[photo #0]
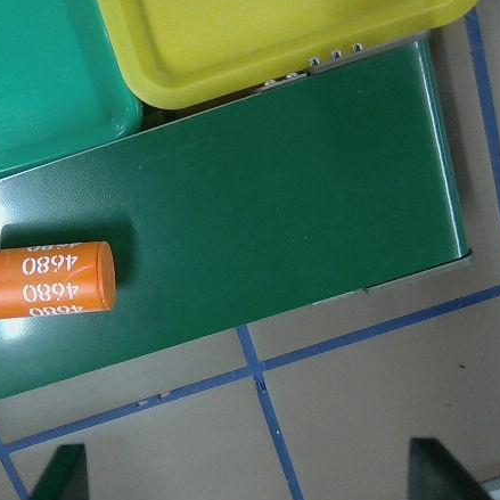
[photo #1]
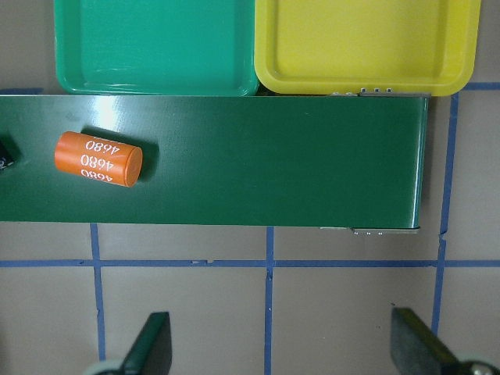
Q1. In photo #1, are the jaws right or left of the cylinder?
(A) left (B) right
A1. B

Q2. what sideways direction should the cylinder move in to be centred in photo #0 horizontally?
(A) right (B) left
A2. A

